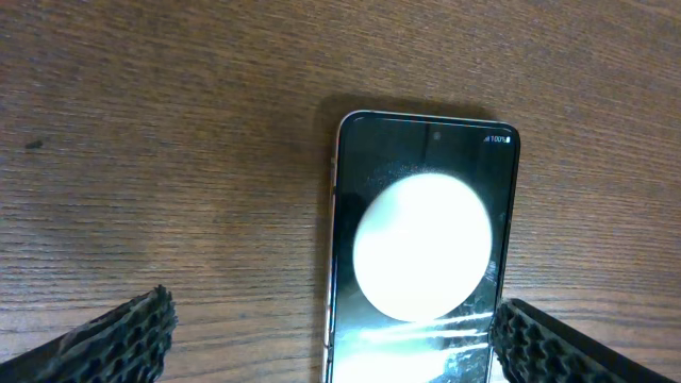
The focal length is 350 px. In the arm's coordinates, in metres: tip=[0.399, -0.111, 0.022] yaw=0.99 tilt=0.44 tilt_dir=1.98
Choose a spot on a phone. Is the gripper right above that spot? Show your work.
Phone: pixel (424, 187)
Where the gripper would land: (316, 276)
Offset right in the image ≈ 0.037 m
Offset up in the image ≈ 0.033 m
Image right, in the arm's axes = (cos(yaw), sin(yaw)) = (cos(0.99), sin(0.99)) = (0.549, 0.836)
Image up, in the arm's axes = (-sin(yaw), cos(yaw)) = (-0.836, 0.549)
Move = offset right × image right + offset up × image up = 0.037 × (0.549, 0.836) + 0.033 × (-0.836, 0.549) = (-0.007, 0.049) m
Goal = tip + move = (0.399, -0.111) + (-0.007, 0.049) = (0.392, -0.062) m
Distance to move = √((-0.007)² + 0.049²) = 0.049 m
Lined up (within 0.02 m)? 0.049 ≥ 0.02, so no
